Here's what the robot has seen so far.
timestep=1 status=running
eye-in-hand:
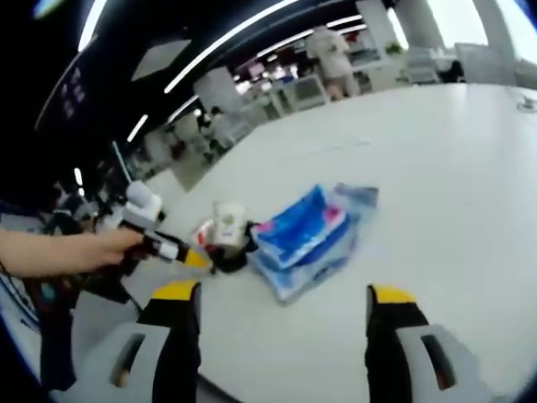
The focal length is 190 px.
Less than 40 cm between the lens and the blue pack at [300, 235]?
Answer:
Yes
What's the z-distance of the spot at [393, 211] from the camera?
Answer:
25.3 cm
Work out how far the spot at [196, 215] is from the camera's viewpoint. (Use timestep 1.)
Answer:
59.2 cm
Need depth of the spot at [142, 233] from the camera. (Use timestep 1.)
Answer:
28.1 cm
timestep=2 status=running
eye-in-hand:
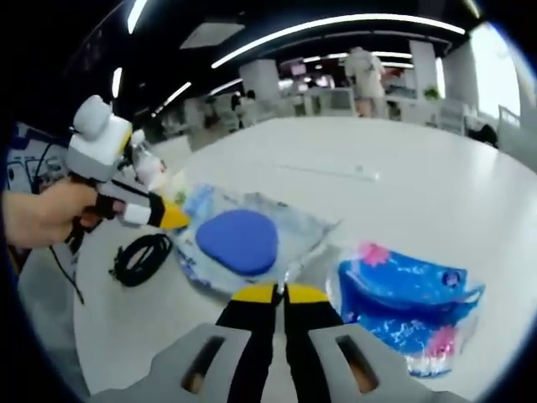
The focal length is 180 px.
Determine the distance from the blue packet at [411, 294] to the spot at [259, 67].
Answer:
523.2 cm
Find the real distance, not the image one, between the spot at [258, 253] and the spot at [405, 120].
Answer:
298.3 cm
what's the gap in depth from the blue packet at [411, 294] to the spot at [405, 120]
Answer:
187.2 cm
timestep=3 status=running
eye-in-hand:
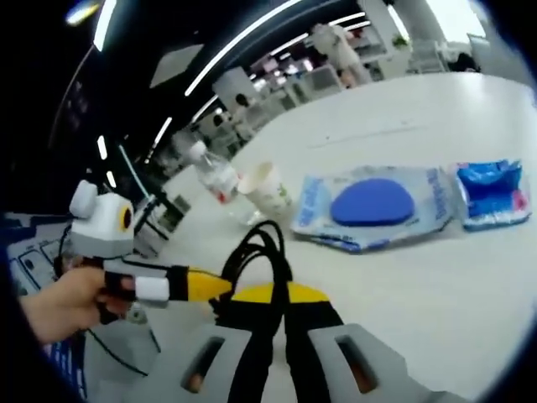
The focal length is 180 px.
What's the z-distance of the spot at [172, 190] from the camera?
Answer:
179.4 cm
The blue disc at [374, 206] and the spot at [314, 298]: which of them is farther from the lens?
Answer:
The blue disc at [374, 206]
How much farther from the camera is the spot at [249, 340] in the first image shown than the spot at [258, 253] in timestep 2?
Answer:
3.8 cm
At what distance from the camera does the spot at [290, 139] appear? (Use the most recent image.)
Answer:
56.4 cm
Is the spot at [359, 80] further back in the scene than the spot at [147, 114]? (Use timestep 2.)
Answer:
No
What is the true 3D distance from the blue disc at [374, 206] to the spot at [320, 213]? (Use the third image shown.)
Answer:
7.5 cm
